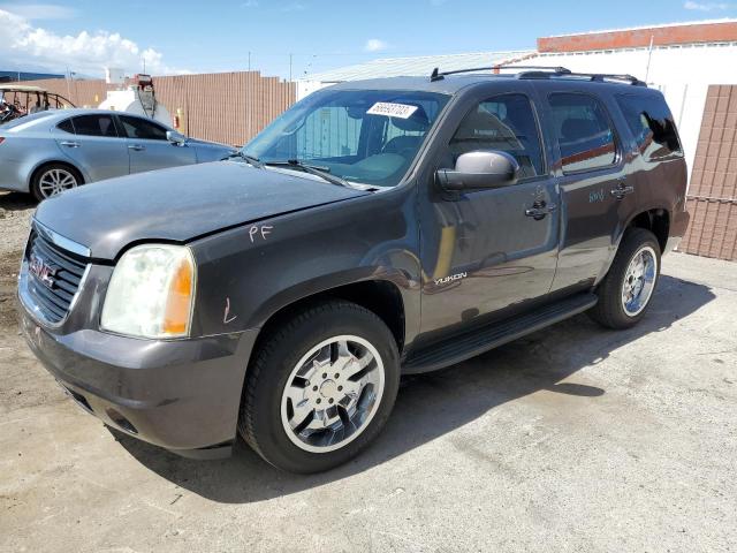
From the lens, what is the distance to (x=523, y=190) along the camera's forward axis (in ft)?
11.6

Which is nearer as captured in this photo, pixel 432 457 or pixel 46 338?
pixel 46 338

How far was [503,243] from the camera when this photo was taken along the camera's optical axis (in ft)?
11.3

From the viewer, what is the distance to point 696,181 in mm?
7598

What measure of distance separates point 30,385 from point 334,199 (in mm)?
2339

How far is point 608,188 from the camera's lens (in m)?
4.21

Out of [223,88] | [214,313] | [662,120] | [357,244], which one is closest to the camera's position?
[214,313]

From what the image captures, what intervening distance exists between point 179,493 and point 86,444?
0.69m

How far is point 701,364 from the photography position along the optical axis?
4.37m

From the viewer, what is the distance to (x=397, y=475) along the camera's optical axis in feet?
9.54

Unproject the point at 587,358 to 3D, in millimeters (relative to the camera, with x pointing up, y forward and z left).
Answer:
(-612, 4387, -1632)

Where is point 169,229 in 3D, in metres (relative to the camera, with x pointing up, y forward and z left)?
(0.19, 2.40, 0.81)

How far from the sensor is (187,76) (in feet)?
63.4

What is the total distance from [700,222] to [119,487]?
748 centimetres

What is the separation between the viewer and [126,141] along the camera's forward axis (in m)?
9.09

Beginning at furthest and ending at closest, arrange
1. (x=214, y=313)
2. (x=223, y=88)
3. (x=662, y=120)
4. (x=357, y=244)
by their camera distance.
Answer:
(x=223, y=88)
(x=662, y=120)
(x=357, y=244)
(x=214, y=313)

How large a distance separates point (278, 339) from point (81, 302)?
0.81 meters

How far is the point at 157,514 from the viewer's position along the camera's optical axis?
2.58 meters

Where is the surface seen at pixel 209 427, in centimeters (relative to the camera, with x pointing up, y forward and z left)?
(-63, 245, 66)

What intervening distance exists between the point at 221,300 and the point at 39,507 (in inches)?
50.4

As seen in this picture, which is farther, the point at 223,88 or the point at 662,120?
the point at 223,88

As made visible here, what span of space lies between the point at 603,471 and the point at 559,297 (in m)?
1.52
